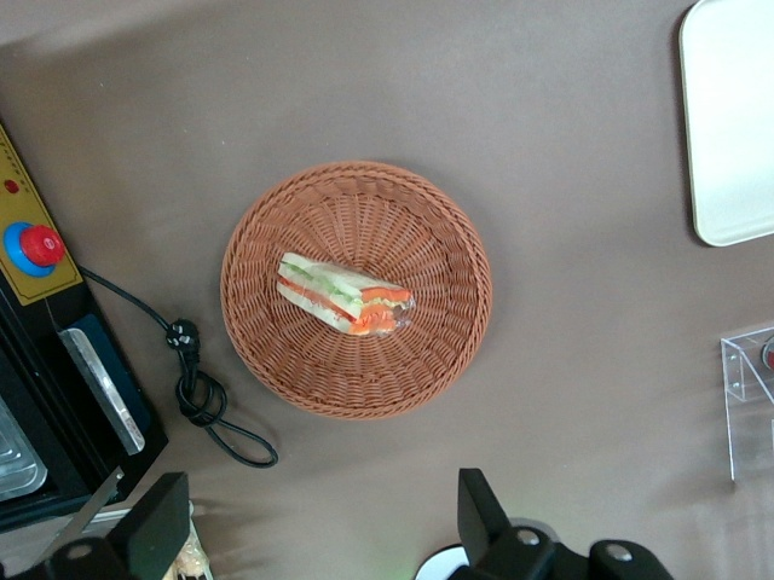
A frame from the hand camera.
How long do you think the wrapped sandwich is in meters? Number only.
0.154
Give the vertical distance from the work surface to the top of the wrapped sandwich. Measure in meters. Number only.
0.128
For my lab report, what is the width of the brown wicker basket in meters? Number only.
0.291
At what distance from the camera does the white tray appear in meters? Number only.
0.489
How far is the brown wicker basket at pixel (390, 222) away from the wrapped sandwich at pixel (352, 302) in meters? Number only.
0.129
